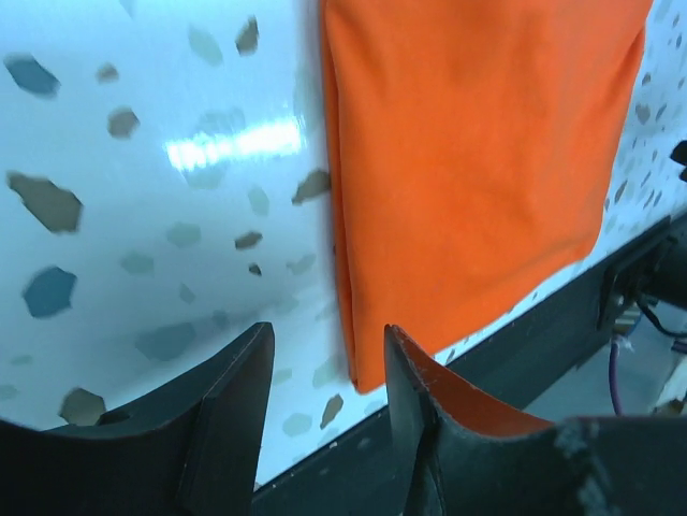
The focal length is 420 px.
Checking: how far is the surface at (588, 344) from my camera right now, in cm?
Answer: Depth: 41.5 cm.
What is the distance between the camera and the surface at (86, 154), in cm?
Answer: Maybe 11.0 cm.
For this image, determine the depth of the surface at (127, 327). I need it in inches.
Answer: Estimated at 5.3 in.
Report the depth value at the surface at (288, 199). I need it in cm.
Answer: Approximately 15.2 cm.
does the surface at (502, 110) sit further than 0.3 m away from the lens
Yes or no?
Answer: No.
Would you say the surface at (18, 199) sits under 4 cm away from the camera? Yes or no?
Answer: No.
